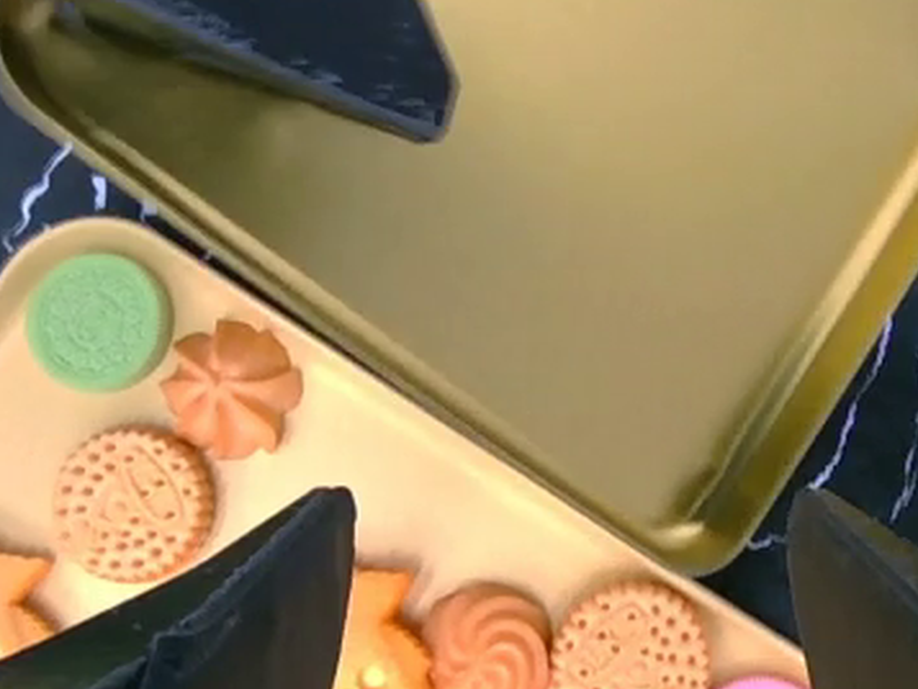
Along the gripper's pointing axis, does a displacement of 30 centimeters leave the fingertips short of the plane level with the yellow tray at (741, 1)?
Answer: No.
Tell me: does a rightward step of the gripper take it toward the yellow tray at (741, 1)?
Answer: Yes.
